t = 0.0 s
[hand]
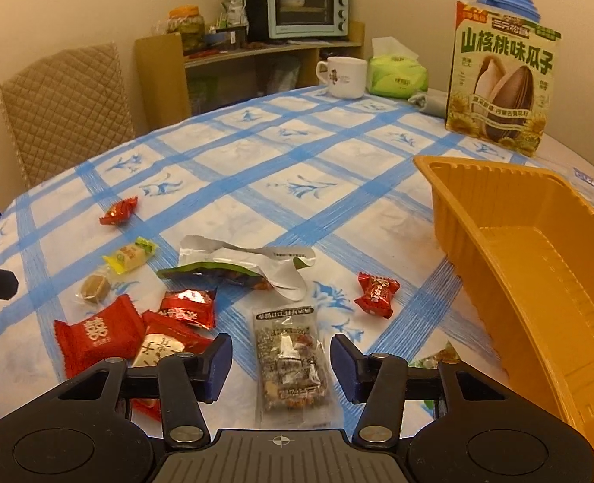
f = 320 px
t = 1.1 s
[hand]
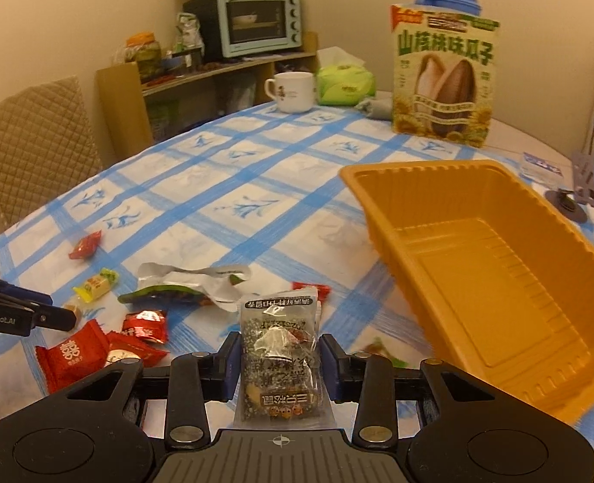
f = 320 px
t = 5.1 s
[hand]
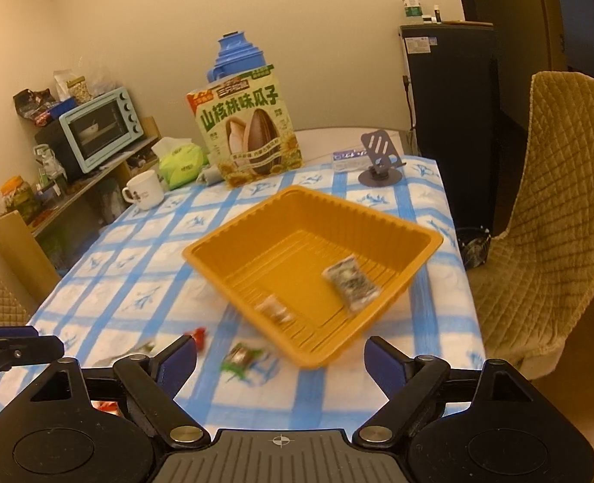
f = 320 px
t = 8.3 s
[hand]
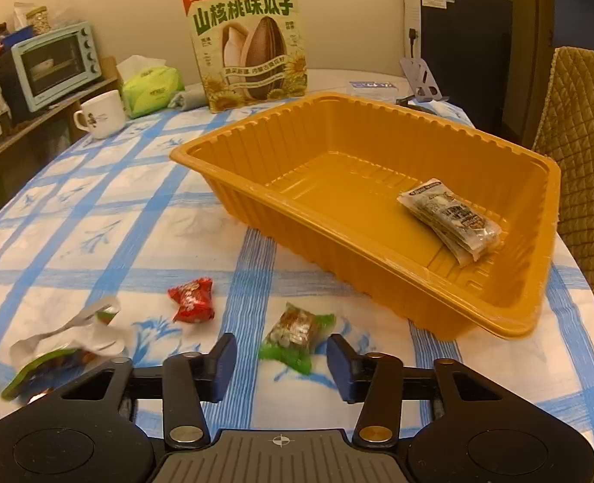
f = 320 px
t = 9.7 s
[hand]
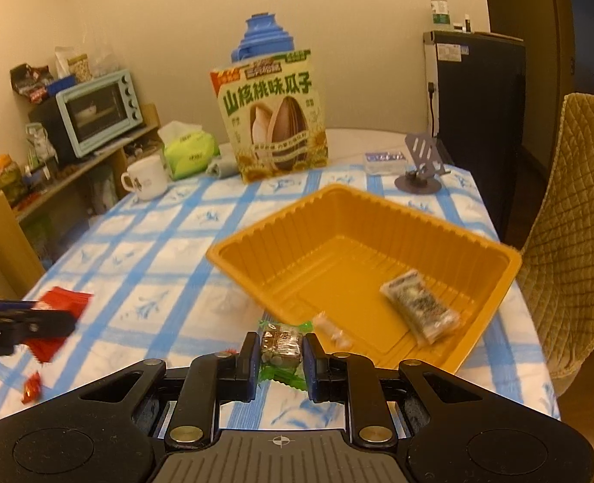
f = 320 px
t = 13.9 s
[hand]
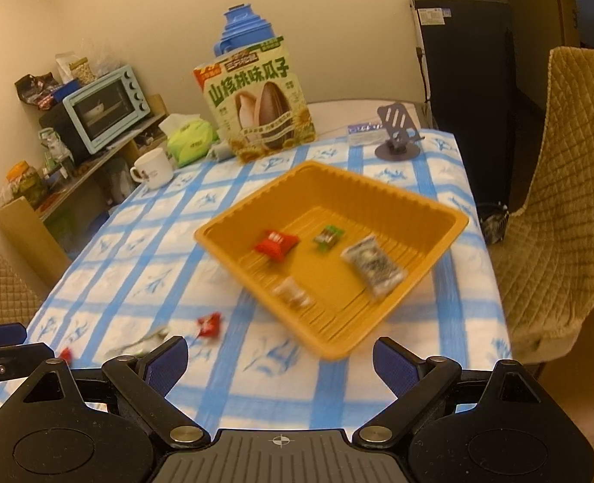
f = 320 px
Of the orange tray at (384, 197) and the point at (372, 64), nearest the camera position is the orange tray at (384, 197).
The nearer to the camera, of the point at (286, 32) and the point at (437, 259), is the point at (437, 259).
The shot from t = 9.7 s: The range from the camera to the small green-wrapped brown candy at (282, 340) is 130 mm.
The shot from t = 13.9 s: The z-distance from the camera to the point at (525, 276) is 662 mm.
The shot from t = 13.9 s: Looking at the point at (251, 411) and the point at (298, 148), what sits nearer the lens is the point at (251, 411).
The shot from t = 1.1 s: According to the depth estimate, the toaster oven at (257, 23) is 1174 mm from the camera.
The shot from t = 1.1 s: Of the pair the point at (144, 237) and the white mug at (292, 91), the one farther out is the white mug at (292, 91).
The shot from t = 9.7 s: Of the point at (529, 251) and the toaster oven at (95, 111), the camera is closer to the point at (529, 251).
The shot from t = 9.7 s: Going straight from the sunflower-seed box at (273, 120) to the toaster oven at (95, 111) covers 1024 mm.
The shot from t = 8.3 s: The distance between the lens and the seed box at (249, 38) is 478 mm.
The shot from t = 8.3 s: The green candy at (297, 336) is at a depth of 173 mm.
